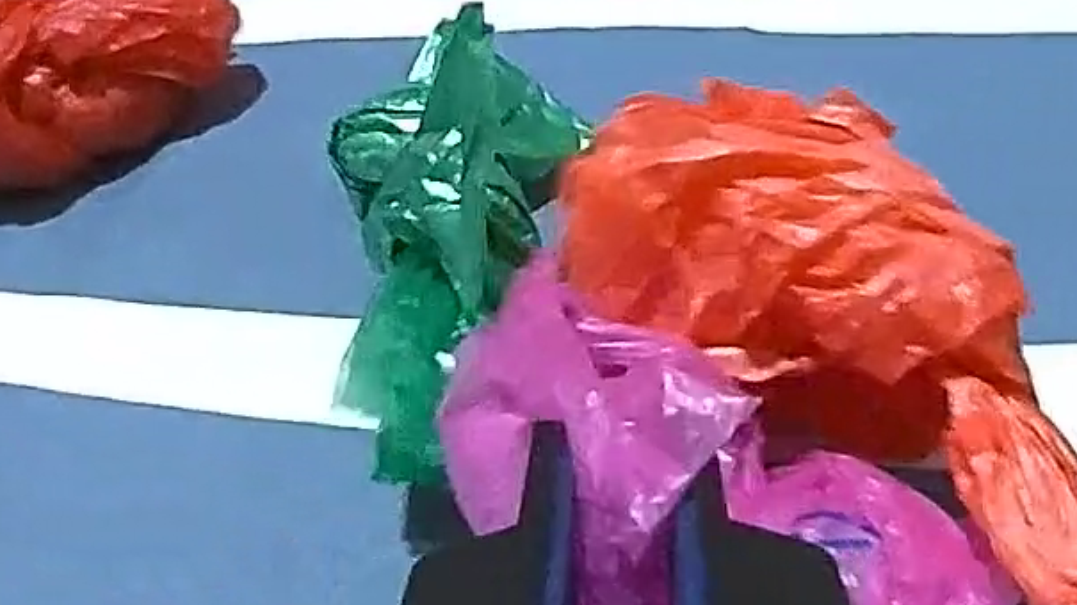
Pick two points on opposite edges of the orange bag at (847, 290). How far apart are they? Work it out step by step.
Physical span: about 8.8 cm
Opposite edges: (604, 124), (1064, 438)
Span in the image = sqrt((1064 - 604)^2 + (438 - 124)^2) = 557 px
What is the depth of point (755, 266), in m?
0.158
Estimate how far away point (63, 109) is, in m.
0.269
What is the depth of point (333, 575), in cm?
18.3
